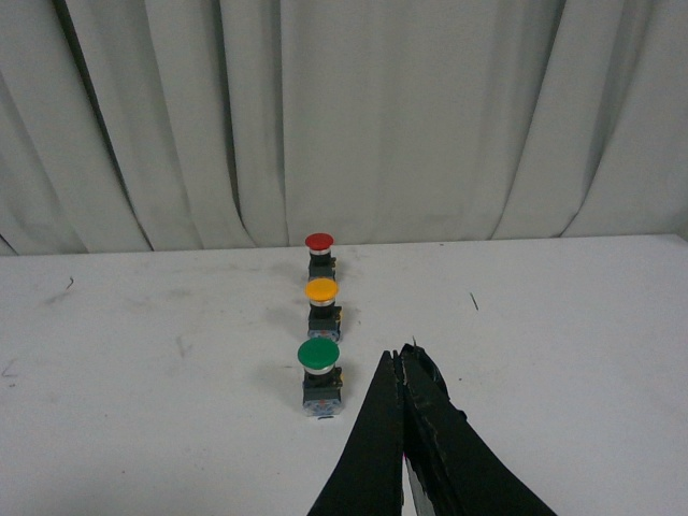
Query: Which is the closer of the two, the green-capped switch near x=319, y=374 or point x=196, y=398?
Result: The green-capped switch near x=319, y=374
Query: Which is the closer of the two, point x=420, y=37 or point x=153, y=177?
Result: Point x=420, y=37
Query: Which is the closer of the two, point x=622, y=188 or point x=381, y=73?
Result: Point x=381, y=73
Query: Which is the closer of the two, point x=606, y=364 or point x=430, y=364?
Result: Point x=430, y=364
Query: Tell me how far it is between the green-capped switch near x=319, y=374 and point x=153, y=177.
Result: Approximately 0.409 m
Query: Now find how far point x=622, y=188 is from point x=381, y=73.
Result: Approximately 0.405 m
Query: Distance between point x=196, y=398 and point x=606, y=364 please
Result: Approximately 0.448 m
